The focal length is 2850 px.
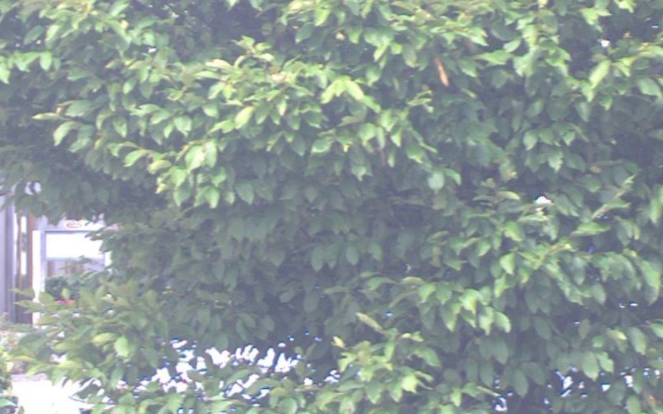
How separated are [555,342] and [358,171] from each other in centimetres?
75

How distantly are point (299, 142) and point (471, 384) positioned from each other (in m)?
0.96

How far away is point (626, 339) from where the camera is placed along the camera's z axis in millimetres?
6727

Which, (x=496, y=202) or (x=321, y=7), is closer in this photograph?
(x=321, y=7)

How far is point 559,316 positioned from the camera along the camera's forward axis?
6401 millimetres

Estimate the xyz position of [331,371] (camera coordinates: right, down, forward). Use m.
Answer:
(0.00, 0.42, 7.41)

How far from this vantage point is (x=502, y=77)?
20.1 ft

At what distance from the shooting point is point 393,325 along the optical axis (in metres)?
6.64

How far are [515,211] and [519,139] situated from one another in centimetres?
17

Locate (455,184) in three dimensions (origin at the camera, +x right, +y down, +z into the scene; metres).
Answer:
(0.27, -0.05, 6.33)

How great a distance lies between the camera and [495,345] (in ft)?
21.0

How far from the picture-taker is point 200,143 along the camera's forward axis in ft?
20.3

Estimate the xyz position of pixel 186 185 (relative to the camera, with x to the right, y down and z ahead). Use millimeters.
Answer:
(-324, -48, 6346)

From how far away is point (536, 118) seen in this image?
650 centimetres

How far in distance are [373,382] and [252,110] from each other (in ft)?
2.47

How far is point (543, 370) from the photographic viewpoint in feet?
22.4

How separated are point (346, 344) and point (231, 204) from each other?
30.1 inches

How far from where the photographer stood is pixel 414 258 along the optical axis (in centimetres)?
646

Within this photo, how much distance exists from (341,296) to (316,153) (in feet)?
2.83

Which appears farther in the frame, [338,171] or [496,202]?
[496,202]

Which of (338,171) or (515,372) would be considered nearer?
(338,171)
